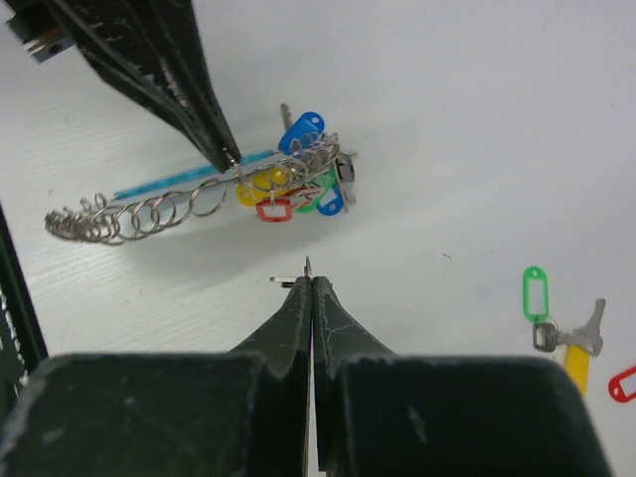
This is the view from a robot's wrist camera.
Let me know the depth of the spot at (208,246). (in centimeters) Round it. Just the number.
29
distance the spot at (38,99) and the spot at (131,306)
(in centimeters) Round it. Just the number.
17
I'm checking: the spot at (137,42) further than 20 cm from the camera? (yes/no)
no
